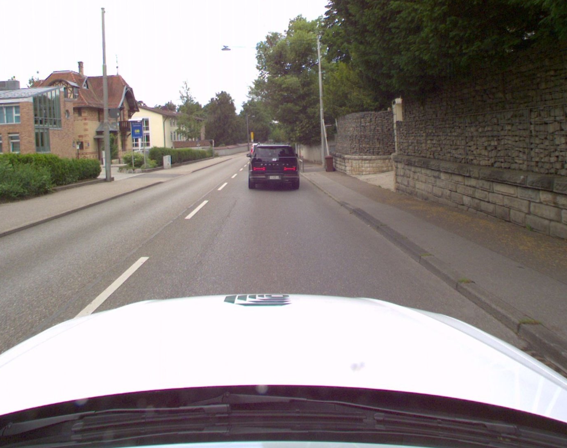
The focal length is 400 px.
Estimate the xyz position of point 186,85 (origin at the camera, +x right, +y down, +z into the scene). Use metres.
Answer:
(-19.21, -26.70, 73.62)

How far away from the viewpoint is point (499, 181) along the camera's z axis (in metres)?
7.13

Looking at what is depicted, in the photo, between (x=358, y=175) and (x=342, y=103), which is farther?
(x=342, y=103)

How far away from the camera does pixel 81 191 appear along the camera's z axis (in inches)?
606

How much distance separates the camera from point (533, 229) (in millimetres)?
6476

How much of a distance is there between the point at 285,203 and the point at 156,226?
4306 millimetres

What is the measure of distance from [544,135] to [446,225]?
203cm

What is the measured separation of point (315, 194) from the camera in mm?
13355

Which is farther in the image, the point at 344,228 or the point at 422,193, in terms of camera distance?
the point at 422,193

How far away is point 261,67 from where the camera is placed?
32.3 meters

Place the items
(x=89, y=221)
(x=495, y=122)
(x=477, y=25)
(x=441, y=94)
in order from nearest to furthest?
(x=477, y=25), (x=495, y=122), (x=89, y=221), (x=441, y=94)

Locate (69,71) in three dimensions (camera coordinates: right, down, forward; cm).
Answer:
(-2422, -1669, 4059)

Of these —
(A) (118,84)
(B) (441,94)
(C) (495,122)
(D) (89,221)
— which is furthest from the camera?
(A) (118,84)

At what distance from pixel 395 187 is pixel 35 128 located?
3100cm

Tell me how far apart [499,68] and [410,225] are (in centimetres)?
330

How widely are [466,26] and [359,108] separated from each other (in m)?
15.1

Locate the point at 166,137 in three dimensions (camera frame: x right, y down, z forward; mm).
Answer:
(-22675, -16234, 73205)

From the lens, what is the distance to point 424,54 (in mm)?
6410

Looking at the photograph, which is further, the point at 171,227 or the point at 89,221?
the point at 89,221

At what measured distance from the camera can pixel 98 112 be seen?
140ft

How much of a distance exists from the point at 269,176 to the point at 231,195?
1.72 m

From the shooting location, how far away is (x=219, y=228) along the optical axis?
7.66 meters

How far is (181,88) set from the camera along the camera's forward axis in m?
73.6
